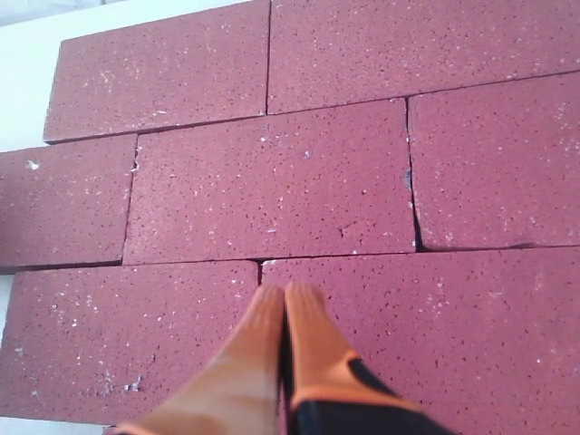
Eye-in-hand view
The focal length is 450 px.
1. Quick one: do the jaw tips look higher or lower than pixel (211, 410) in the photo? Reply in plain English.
The jaw tips are higher in the photo.
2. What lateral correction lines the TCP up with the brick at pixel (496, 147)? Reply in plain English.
0.144 m right or so.
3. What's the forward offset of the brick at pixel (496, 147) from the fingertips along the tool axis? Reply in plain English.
0.197 m ahead.
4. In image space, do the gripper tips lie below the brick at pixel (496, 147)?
Yes.
